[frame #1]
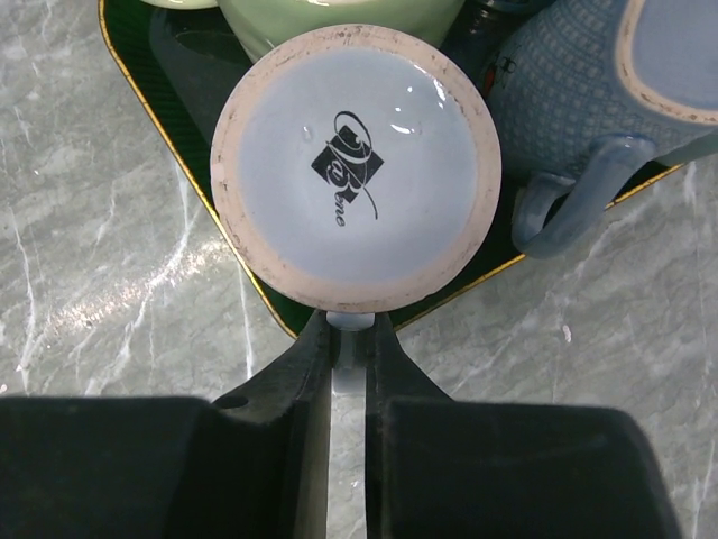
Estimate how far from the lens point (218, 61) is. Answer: about 19.0 cm
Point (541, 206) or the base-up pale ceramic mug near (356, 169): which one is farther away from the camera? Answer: point (541, 206)
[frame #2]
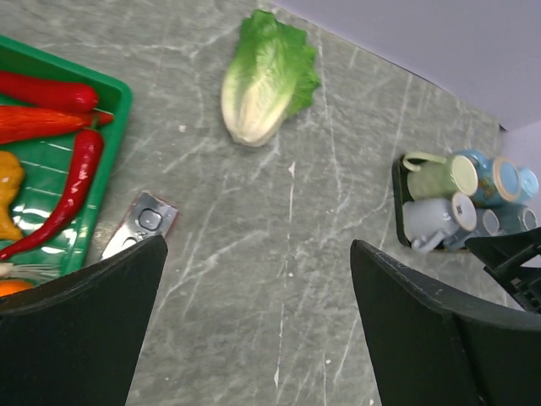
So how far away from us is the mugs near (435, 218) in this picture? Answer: about 54.9 cm
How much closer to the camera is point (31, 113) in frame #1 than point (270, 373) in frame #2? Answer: 25.5 cm
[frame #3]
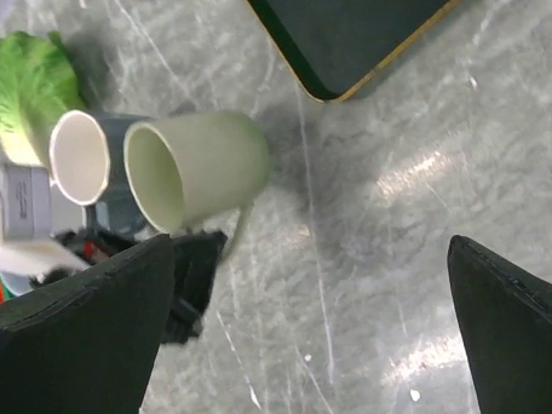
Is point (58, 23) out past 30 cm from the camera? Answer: yes
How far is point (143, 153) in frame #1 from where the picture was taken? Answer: about 19.7 cm
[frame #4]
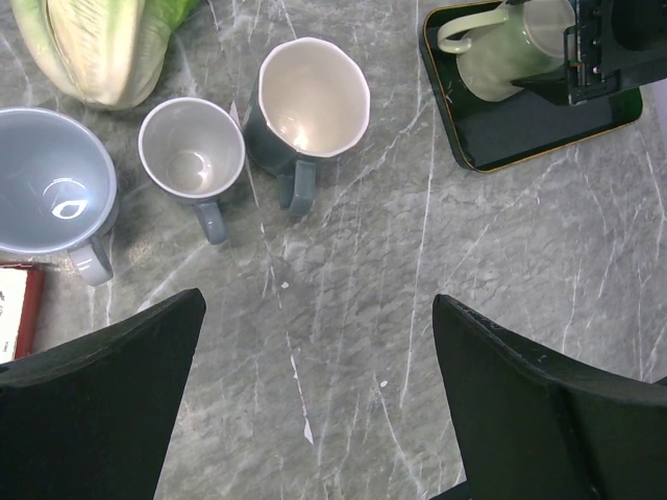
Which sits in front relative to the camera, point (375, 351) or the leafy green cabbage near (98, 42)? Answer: the leafy green cabbage near (98, 42)
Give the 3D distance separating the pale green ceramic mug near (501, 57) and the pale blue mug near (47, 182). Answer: about 42.2 cm
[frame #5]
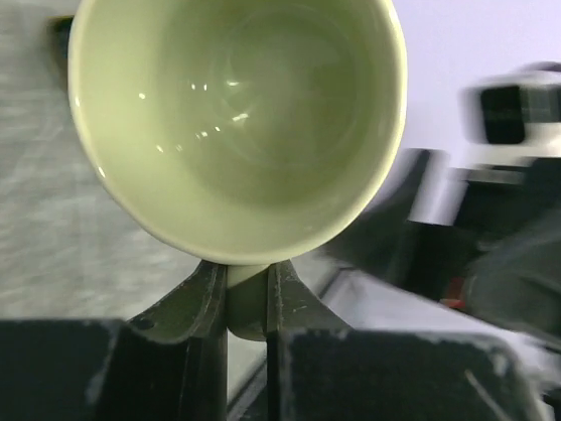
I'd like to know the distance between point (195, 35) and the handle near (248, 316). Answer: about 9.2 cm
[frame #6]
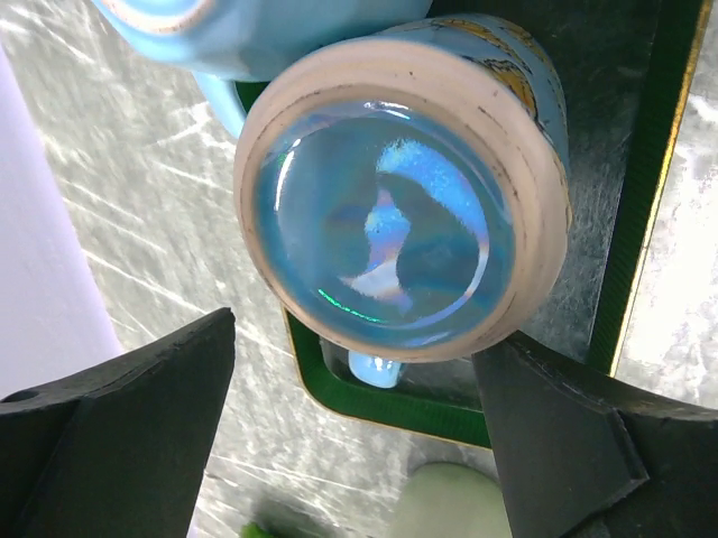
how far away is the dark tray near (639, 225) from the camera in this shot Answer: about 17.5 cm
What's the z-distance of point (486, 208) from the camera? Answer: about 9.0 cm
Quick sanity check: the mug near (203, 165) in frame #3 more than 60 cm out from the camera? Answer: no
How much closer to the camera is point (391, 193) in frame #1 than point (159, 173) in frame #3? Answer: 30.4 cm
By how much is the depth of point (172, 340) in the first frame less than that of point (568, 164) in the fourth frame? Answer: 30.8 cm
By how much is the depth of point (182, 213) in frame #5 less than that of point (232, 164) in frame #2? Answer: 36.0 cm
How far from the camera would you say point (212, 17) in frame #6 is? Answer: about 9.6 cm
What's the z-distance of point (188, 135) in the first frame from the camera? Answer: about 18.5 cm
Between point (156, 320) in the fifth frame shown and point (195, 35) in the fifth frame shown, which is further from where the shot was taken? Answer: point (195, 35) in the fifth frame shown
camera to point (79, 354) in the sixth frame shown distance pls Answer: about 37.8 cm
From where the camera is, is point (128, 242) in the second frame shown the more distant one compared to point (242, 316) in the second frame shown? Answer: no
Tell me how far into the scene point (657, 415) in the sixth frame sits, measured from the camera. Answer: about 6.2 cm
